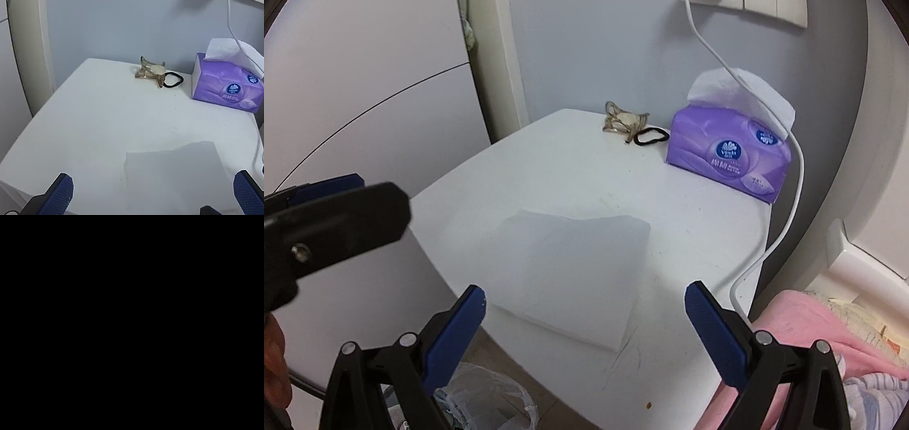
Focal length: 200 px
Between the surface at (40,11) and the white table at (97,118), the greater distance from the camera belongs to the surface at (40,11).
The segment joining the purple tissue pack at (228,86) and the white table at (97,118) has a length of 22.8 cm.
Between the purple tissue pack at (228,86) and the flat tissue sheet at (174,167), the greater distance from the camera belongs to the purple tissue pack.
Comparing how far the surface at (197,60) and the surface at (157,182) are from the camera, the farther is the surface at (197,60).
